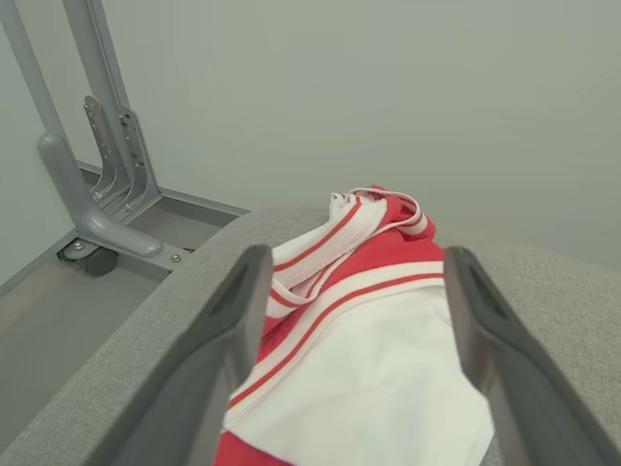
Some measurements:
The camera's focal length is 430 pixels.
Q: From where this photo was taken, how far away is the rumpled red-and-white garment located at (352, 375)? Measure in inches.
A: 7.7 in
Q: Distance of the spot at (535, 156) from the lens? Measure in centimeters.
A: 53.8 cm
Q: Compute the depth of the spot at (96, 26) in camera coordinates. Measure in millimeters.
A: 693 mm
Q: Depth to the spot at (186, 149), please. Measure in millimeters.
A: 795 mm
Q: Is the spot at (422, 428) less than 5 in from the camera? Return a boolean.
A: false
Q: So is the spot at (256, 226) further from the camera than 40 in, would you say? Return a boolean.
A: false
